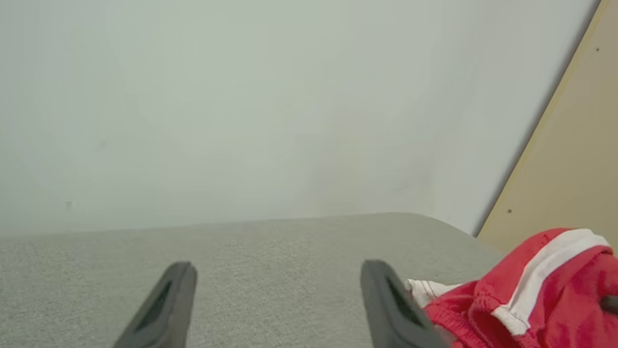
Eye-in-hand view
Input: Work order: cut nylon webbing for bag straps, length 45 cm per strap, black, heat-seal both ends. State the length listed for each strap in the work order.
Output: Each strap is to be cut to 45 cm.
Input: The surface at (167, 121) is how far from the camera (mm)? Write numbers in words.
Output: five hundred ninety-two millimetres
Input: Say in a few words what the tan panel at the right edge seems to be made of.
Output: Possibly wood or painted board
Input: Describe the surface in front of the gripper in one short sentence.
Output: It is a flat, grey, finely textured surface.
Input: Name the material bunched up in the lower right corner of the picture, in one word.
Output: Fabric
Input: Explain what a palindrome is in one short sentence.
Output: A palindrome is a word or phrase that reads the same forwards and backwards.
